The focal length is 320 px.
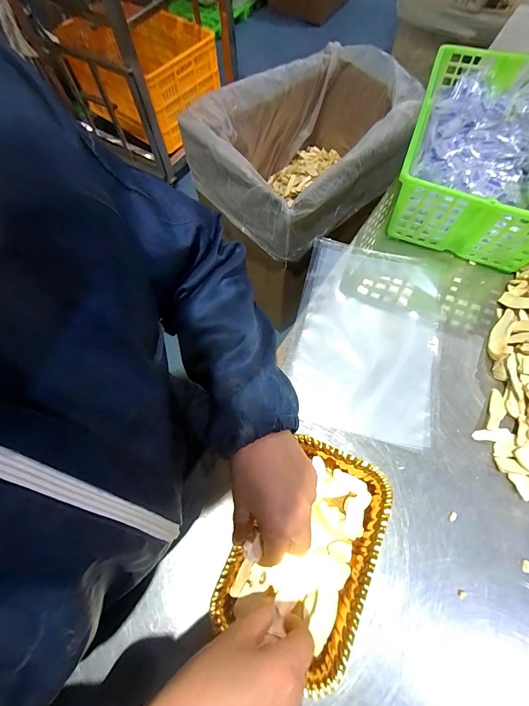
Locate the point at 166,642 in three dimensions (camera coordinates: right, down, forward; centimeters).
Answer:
(-9.0, 26.4, 29.6)

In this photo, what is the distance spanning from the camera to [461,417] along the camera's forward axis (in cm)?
37.8

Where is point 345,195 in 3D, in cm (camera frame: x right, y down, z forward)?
(20.1, -39.0, 80.3)

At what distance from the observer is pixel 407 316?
0.431m

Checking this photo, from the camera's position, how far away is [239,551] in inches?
12.06

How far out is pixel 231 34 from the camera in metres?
1.674

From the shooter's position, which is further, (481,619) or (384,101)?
(384,101)

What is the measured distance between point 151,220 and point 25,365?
0.156 meters

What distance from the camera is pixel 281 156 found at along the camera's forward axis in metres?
1.167

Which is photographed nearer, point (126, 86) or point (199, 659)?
point (199, 659)

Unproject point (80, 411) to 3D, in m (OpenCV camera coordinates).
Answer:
(-0.104, 0.033, 0.183)

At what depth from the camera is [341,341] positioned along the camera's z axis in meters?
0.417

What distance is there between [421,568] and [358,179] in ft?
2.654

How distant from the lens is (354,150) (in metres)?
0.751

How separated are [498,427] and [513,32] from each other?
99.7 cm

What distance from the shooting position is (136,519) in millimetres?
208

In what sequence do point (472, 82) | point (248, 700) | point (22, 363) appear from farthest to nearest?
point (472, 82) > point (248, 700) > point (22, 363)

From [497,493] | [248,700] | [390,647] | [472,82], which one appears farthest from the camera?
[472,82]

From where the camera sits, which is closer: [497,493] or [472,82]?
[497,493]

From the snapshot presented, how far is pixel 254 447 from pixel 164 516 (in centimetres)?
8.2

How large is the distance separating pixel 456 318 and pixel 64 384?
0.452 metres

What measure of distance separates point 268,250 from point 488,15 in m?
1.528

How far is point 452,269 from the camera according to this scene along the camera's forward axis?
466mm
